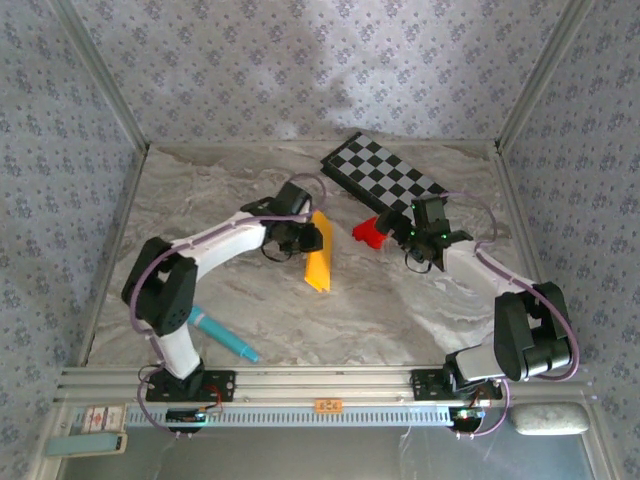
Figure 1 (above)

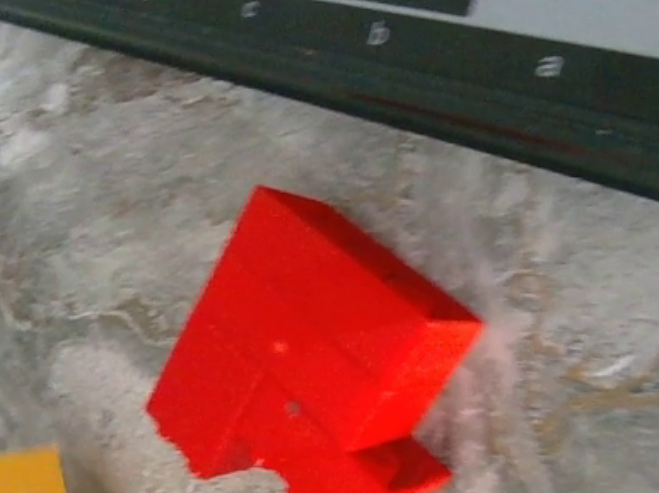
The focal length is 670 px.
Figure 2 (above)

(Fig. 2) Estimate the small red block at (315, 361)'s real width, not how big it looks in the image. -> 6.9 centimeters.
